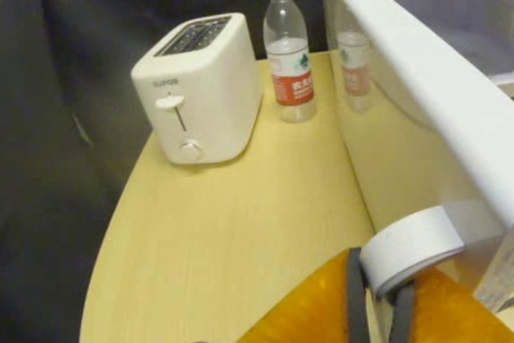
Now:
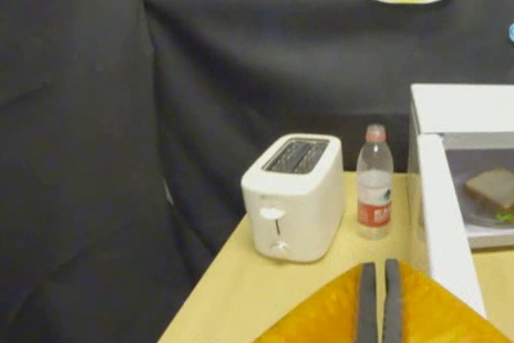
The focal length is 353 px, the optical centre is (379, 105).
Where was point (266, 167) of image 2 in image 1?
[160, 54]
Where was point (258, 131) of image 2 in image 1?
[155, 30]
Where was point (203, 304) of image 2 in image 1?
[124, 233]
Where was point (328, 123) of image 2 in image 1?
[230, 6]
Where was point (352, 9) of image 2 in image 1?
out of view
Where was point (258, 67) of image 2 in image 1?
out of view
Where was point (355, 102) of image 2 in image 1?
out of view
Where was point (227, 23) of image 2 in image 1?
out of view
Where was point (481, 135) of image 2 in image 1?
out of view
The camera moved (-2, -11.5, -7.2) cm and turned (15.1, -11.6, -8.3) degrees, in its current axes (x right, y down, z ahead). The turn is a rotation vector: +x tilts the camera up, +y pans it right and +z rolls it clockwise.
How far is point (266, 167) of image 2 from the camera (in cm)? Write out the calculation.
In image 1: (160, 54)
Lens distortion: too large to triangulate
Depth ≈ 56.8 cm
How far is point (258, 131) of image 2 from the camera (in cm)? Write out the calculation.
In image 1: (155, 30)
Lens distortion: too large to triangulate
Depth ≈ 86.6 cm
